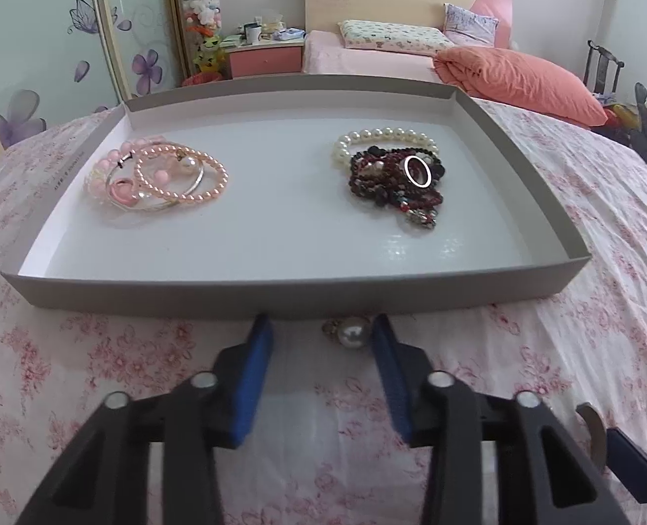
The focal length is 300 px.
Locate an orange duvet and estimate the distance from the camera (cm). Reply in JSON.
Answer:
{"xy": [522, 76], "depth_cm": 76.8}

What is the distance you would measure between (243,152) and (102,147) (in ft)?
0.442

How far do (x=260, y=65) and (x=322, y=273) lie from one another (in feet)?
6.040

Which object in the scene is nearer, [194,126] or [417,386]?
[417,386]

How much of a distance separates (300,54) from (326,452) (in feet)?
6.172

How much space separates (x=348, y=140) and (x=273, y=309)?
5.56 inches

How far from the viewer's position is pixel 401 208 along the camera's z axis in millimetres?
165

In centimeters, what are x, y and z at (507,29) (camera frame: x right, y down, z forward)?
(134.1, -166.3, 138.8)

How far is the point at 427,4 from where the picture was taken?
135.9cm

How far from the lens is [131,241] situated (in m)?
0.156

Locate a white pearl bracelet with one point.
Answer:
[386, 138]

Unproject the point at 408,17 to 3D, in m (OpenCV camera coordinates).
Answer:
(0.564, -1.608, 1.450)

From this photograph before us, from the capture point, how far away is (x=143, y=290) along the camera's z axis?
103mm

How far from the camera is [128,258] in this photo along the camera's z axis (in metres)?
0.149

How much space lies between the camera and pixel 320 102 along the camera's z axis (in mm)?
241

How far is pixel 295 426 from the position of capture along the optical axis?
0.105 meters

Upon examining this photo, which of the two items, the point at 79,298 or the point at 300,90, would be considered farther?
the point at 300,90

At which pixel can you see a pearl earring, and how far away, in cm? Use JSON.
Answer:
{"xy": [352, 332], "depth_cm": 12.0}

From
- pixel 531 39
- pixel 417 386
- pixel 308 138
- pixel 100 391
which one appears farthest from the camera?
pixel 531 39

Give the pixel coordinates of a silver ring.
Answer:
[418, 171]

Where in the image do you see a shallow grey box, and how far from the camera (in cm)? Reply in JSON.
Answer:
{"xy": [275, 293], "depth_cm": 10.7}

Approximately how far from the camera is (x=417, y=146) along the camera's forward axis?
0.210 meters

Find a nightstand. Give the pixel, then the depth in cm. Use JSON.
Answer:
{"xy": [265, 52], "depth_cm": 144.1}
